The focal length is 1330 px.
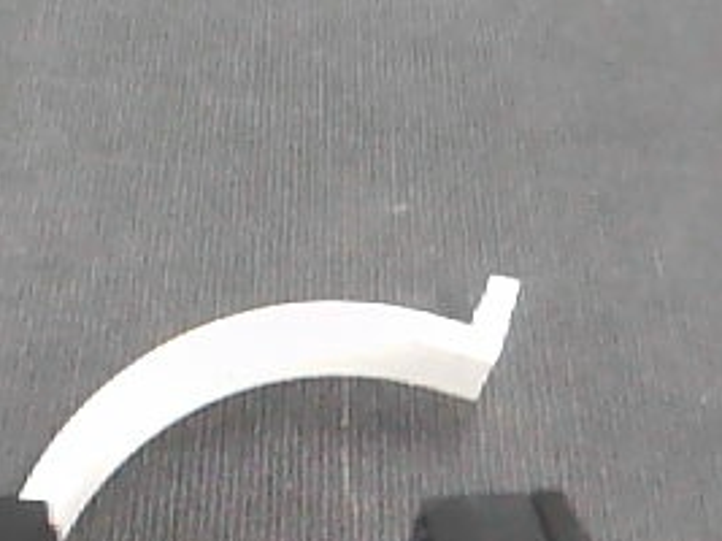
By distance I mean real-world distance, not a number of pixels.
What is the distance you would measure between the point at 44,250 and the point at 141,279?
0.094 ft

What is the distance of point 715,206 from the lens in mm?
396

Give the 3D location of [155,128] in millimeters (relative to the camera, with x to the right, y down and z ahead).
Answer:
(-60, -42, 388)

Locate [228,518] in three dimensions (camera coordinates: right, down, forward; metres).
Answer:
(-0.031, 0.058, 0.314)

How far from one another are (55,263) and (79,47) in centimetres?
8.7

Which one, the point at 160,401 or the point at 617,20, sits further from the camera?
the point at 617,20

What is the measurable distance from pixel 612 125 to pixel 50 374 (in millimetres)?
188

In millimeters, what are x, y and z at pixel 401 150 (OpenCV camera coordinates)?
(12, -36, 395)

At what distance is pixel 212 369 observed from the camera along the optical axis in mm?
322

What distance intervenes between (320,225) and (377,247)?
0.017 m

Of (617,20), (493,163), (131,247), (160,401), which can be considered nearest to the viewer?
(160,401)

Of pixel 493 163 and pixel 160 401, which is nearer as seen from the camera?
pixel 160 401

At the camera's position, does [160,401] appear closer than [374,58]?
Yes

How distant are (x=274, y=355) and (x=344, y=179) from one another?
0.253 feet

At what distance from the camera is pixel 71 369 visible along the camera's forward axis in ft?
1.096

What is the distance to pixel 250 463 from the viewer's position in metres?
0.323

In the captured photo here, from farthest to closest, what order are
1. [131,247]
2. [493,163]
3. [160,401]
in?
[493,163], [131,247], [160,401]

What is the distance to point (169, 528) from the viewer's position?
312 mm

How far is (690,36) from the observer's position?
1.459 ft

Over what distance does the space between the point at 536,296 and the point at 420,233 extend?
0.118 feet

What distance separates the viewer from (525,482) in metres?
0.330

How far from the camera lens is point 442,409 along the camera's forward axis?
33.9 centimetres

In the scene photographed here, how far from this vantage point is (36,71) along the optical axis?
397mm
